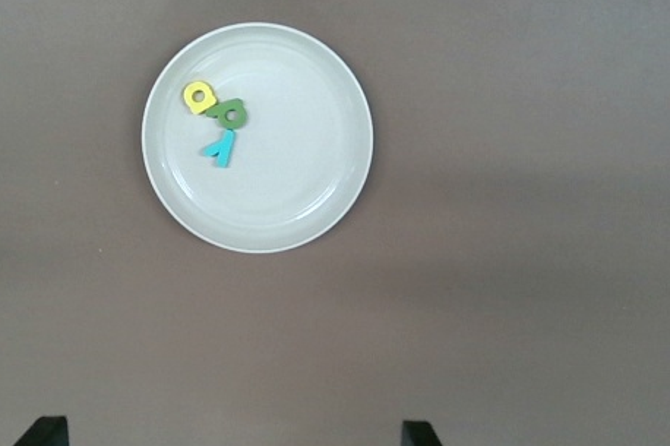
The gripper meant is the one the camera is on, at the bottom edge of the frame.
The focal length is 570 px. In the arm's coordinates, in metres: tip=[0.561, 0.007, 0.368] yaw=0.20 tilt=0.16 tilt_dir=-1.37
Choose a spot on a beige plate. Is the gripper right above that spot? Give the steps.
Beige plate: pixel (288, 198)
Where the gripper would land: (260, 182)
Error right in the picture ≈ 0.025 m
Error up in the picture ≈ -0.015 m
Picture right, in the arm's axes = (cos(yaw), sin(yaw)) = (cos(0.20), sin(0.20)) = (0.980, 0.199)
Picture up, in the arm's axes = (-sin(yaw), cos(yaw)) = (-0.199, 0.980)
Move = error right × picture right + error up × picture up = 0.025 × (0.980, 0.199) + (-0.015) × (-0.199, 0.980) = (0.027, -0.010) m
Target = tip + move = (0.561, 0.007) + (0.027, -0.010) = (0.588, -0.003) m
Length of the move = √(0.027² + (-0.010)²) = 0.029 m
Lined up (within 0.02 m)? 0.029 ≥ 0.02, so no
